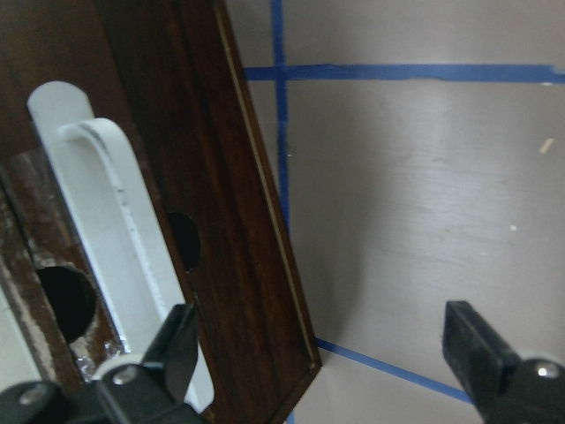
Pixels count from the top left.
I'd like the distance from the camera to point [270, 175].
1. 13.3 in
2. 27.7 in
1. 13.3 in
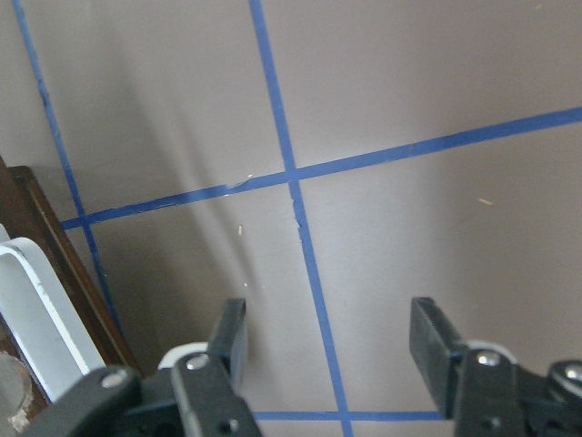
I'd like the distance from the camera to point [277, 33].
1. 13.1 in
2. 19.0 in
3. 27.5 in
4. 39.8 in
1. 13.1 in
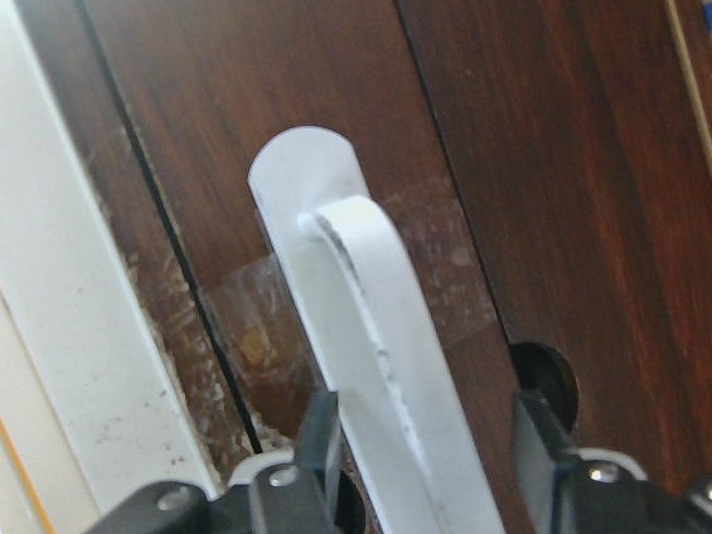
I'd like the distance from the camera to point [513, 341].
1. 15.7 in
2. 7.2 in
2. 7.2 in
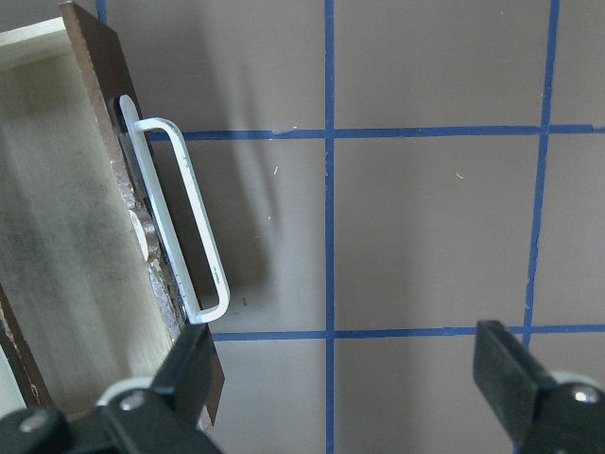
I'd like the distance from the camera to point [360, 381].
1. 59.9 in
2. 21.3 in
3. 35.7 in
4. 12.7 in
2. 21.3 in
